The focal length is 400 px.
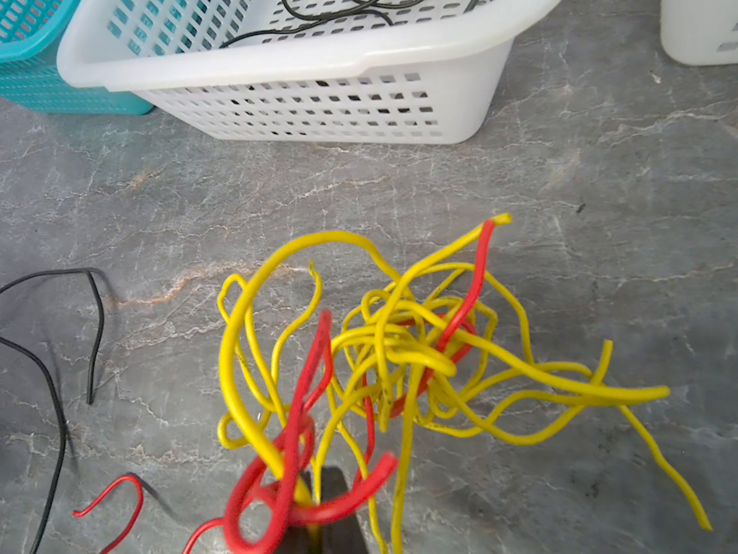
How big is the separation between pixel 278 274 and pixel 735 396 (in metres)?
0.21

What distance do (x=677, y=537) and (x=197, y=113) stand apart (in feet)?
0.97

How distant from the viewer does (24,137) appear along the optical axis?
0.39 m

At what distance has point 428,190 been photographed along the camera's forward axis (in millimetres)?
232

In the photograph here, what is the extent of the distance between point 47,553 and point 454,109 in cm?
32.8

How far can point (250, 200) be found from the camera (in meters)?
0.27

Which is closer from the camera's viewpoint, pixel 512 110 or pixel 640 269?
pixel 640 269

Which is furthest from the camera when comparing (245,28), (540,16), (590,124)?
(245,28)

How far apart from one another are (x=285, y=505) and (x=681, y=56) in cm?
24.8

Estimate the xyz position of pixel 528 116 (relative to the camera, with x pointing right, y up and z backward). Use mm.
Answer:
(84, 82, -230)

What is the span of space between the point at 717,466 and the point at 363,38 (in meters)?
0.19

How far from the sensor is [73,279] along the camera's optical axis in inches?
11.54

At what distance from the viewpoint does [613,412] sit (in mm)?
178

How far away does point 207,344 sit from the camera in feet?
0.78

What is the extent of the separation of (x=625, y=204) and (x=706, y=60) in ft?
0.23

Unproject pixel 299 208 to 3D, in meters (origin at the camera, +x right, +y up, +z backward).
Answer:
(-0.046, 0.042, -0.253)

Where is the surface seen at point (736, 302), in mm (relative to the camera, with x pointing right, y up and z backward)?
(142, -9, -180)

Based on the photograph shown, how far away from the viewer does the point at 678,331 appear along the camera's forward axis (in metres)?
0.18

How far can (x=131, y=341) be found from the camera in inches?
10.09

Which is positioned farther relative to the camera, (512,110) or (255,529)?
(512,110)

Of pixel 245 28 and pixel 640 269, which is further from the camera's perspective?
pixel 245 28

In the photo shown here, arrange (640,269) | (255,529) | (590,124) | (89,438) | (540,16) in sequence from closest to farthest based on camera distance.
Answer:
(255,529)
(540,16)
(640,269)
(590,124)
(89,438)

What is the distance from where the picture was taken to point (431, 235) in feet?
0.73
